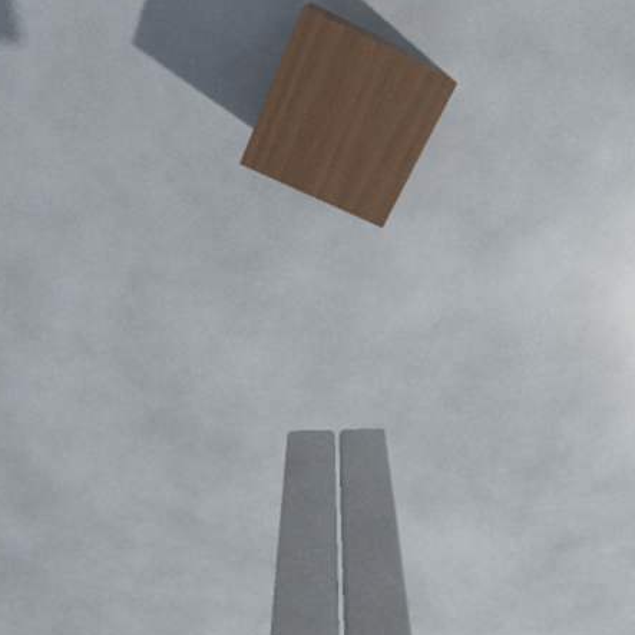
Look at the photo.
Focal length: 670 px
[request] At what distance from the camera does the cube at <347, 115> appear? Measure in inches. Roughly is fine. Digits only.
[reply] 9
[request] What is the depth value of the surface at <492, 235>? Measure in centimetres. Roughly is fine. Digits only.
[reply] 31
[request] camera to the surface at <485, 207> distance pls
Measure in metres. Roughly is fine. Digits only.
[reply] 0.30
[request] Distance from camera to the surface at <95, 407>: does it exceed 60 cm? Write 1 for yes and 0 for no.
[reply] 0
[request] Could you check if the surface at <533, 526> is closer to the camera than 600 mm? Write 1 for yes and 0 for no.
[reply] 1
